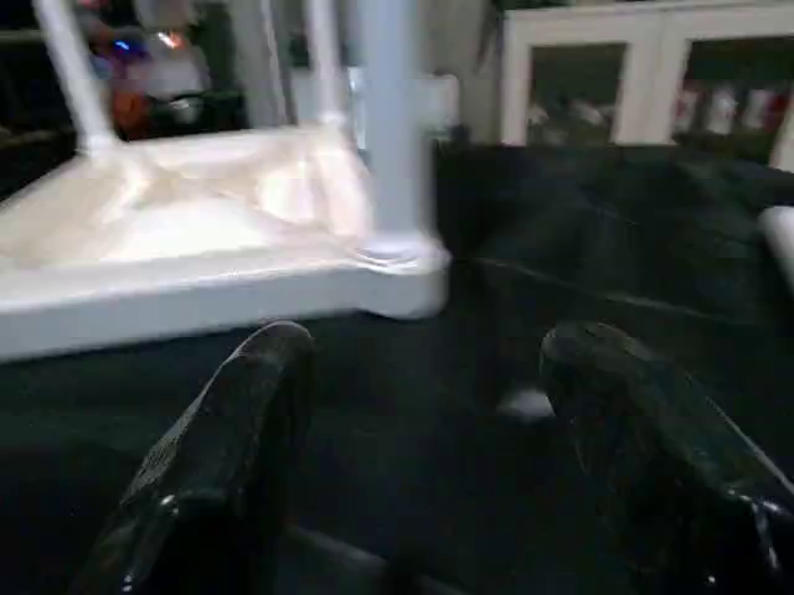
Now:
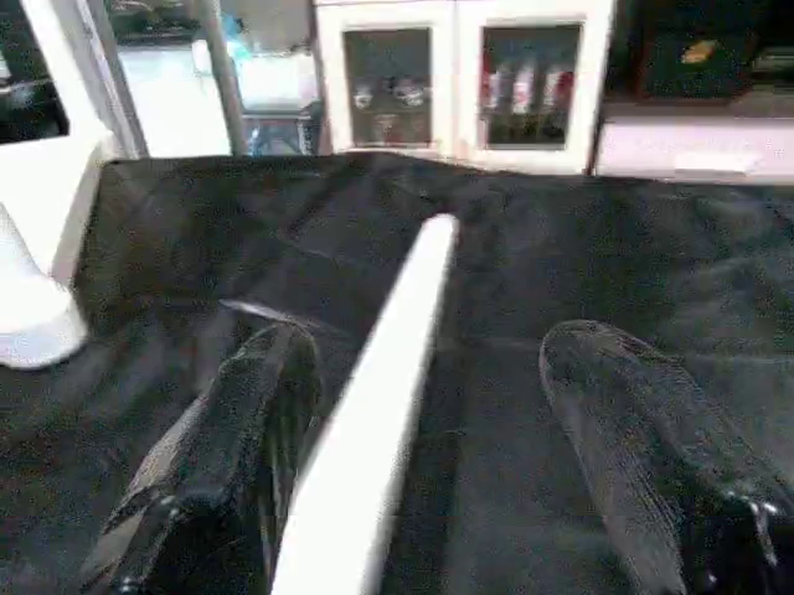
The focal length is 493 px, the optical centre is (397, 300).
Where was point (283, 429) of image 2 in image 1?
on the gripper
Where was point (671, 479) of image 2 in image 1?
on the gripper
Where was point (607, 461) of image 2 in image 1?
on the gripper
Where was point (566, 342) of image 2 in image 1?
on the gripper
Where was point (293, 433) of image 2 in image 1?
on the gripper
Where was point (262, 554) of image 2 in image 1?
on the gripper
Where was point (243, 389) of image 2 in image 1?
on the gripper
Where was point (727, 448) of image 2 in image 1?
on the gripper
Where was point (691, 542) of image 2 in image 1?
on the gripper
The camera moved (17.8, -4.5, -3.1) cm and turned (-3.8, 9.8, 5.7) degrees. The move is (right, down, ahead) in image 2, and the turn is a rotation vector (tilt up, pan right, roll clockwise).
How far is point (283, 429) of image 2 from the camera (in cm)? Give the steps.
Same point in image 1: it moves with the camera, so can't triangulate
Depth ≈ 7.7 cm
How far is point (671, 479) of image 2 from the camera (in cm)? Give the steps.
Same point in image 1: it moves with the camera, so can't triangulate
Depth ≈ 6.4 cm
